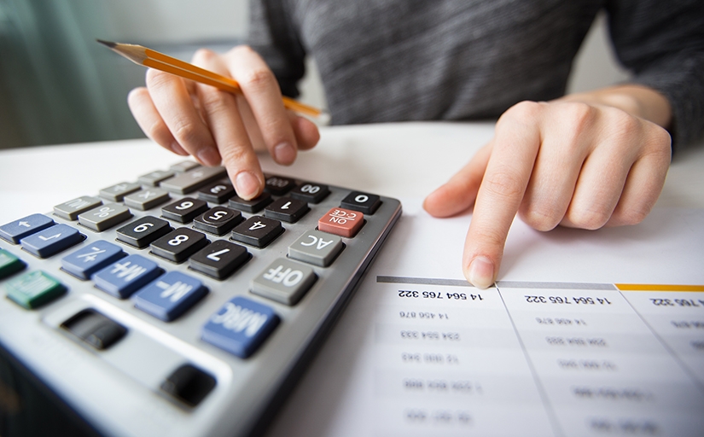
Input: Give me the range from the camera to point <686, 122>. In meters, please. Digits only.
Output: 0.31
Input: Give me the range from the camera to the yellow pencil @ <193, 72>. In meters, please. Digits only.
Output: 0.24
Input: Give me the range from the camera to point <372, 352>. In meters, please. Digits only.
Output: 0.16
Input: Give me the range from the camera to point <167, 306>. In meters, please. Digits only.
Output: 0.15
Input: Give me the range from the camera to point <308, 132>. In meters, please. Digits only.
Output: 0.31
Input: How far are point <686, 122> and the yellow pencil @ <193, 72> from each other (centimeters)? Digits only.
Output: 38
